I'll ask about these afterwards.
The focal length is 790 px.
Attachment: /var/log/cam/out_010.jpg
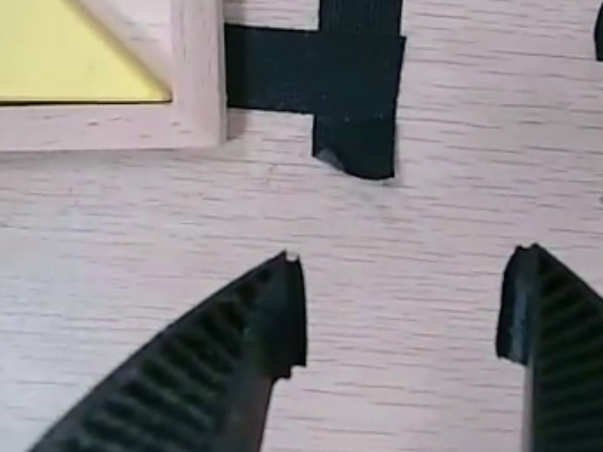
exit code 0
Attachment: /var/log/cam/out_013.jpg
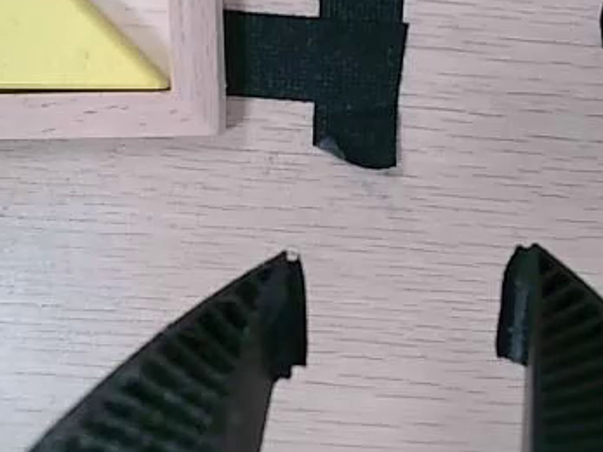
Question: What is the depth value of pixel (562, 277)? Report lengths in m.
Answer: 0.123 metres.

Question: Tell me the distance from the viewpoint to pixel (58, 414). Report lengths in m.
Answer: 0.197 metres.

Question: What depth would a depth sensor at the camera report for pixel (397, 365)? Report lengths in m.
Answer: 0.189 metres.

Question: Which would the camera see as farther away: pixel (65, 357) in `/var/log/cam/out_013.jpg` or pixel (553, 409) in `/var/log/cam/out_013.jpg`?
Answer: Pixel (65, 357) in `/var/log/cam/out_013.jpg`.

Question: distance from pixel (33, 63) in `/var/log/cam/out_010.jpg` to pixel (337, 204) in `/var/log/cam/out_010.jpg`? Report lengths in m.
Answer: 0.073 metres.

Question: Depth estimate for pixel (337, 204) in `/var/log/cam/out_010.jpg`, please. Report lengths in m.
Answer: 0.183 metres.

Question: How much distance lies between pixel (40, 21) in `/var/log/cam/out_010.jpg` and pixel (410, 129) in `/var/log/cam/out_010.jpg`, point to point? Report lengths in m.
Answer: 0.084 metres.

